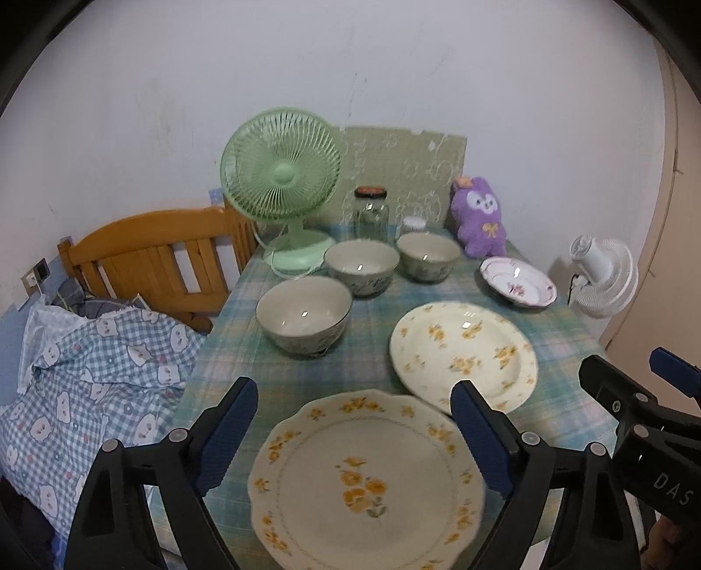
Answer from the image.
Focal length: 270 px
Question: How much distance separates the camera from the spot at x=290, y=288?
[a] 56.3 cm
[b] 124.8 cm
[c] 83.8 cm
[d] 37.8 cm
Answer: [d] 37.8 cm

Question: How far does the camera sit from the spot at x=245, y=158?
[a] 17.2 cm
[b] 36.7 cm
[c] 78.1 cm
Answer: [b] 36.7 cm

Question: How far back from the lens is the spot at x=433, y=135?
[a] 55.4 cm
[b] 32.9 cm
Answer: [a] 55.4 cm

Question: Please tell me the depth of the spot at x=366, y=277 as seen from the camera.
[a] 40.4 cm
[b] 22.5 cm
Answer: [a] 40.4 cm

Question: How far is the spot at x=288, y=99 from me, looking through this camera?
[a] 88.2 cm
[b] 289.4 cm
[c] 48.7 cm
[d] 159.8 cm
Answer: [c] 48.7 cm

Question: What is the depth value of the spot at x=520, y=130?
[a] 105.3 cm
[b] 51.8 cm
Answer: [b] 51.8 cm

